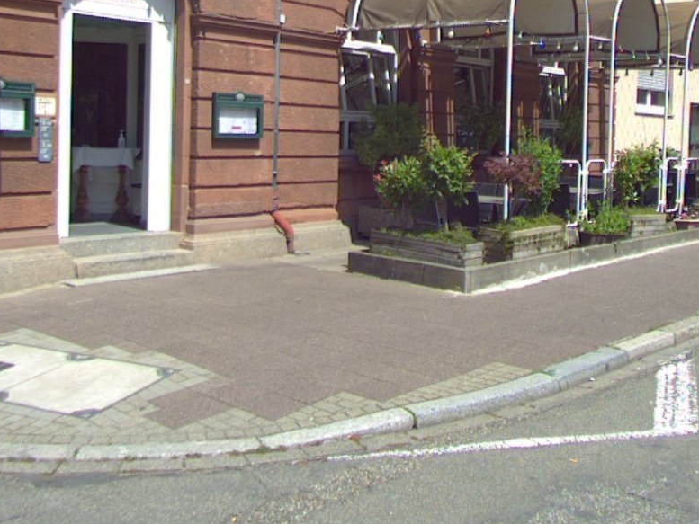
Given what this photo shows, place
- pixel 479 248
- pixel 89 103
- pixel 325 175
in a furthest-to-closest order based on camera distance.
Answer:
pixel 89 103
pixel 325 175
pixel 479 248

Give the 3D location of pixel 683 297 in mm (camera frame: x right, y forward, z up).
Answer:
(3088, 8545, -305)

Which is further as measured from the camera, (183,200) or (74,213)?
(74,213)

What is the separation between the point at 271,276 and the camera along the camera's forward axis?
29.3ft

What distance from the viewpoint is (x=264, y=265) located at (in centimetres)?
959

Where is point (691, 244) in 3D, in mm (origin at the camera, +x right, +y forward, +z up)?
(4622, 12398, 261)

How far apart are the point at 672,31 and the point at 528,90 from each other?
2733 millimetres

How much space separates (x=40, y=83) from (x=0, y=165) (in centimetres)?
84

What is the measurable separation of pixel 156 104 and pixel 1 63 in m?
2.07

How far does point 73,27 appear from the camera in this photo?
34.5ft

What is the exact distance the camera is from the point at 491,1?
989 centimetres

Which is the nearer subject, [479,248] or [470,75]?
[479,248]

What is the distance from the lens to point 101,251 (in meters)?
8.94

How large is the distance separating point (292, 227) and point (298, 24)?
241cm

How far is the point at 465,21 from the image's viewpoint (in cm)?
1002

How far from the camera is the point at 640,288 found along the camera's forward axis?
8969mm

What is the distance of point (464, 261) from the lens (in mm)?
8744

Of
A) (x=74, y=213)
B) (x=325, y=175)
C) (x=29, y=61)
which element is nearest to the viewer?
(x=29, y=61)

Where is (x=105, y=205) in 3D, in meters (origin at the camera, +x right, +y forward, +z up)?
(-3.00, 10.87, 0.67)

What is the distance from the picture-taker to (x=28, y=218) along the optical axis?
8146mm

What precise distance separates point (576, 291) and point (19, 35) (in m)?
5.67

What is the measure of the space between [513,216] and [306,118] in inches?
113

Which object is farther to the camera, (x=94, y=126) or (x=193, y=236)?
(x=94, y=126)
